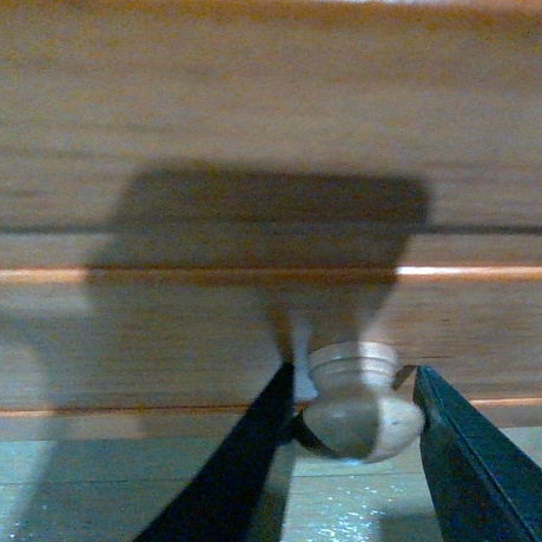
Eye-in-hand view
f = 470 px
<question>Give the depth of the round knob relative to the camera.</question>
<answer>Approx. 8.2cm.</answer>
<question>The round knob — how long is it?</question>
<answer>Approx. 2.3cm.</answer>
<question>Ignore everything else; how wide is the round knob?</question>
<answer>Approx. 1.6cm.</answer>
